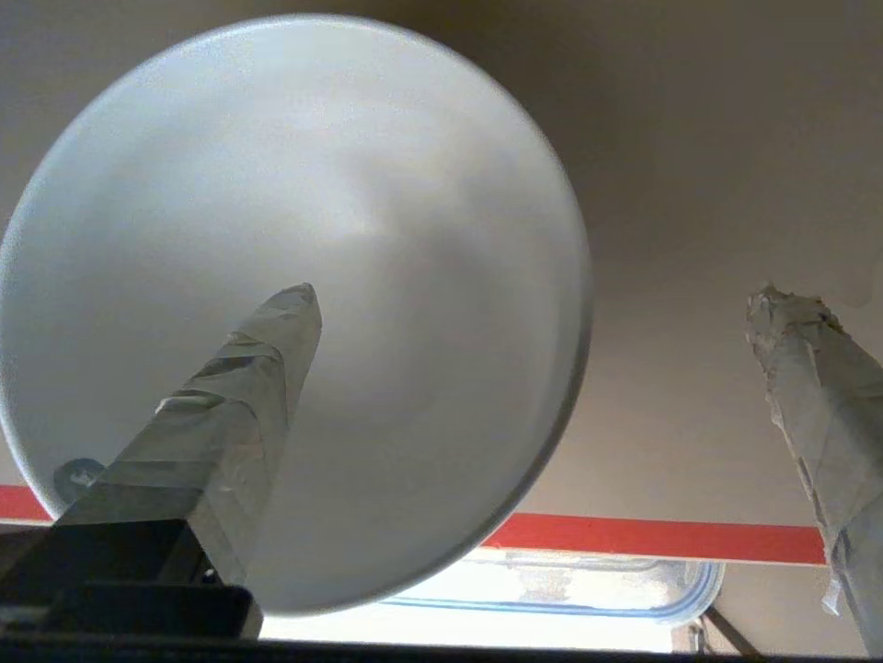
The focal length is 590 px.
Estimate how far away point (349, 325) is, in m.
0.159
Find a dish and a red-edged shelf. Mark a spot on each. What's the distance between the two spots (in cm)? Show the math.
Dish: pixel (379, 229), depth: about 16.3 cm
Red-edged shelf: pixel (682, 539), depth: about 16.1 cm
Gap across the image: about 11.8 cm
Depth gap = 16.3 - 16.1 = 0.2 cm
Straight-line distance = sqrt(gap across the image^2 + depth gap^2) = sqrt(11.8^2 + 0.2^2) = 11.8 cm
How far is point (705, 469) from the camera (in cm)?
16.3
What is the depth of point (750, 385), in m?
0.166
